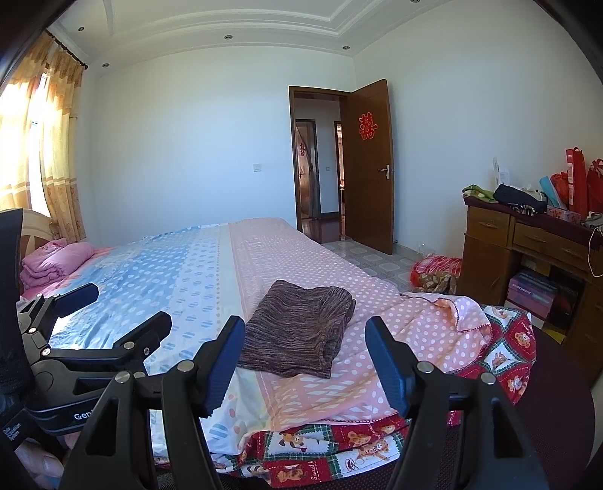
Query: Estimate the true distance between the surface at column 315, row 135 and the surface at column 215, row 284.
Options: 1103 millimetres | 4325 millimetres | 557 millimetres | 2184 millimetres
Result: 4325 millimetres
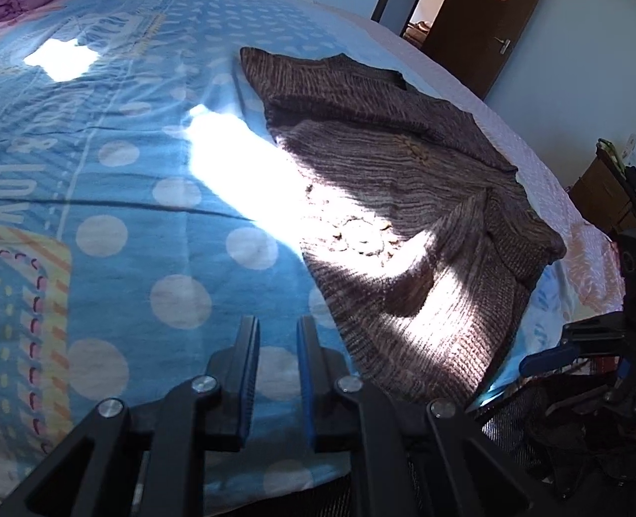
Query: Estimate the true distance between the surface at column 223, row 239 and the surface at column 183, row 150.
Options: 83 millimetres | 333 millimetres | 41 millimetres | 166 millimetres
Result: 83 millimetres
